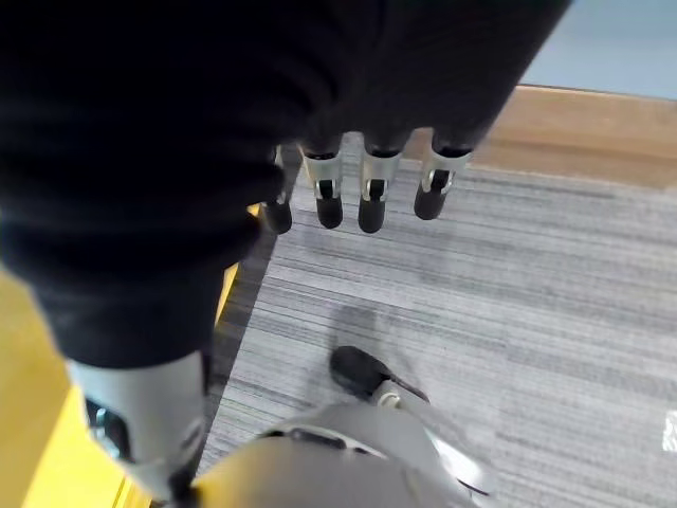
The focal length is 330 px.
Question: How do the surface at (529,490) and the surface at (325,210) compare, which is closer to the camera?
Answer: the surface at (325,210)

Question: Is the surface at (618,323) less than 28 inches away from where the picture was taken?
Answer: yes

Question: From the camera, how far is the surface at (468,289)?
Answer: about 22.1 inches

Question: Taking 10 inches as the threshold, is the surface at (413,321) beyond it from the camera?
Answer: yes

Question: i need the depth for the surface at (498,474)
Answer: about 19.1 inches

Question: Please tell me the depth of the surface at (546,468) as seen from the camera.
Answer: about 18.9 inches

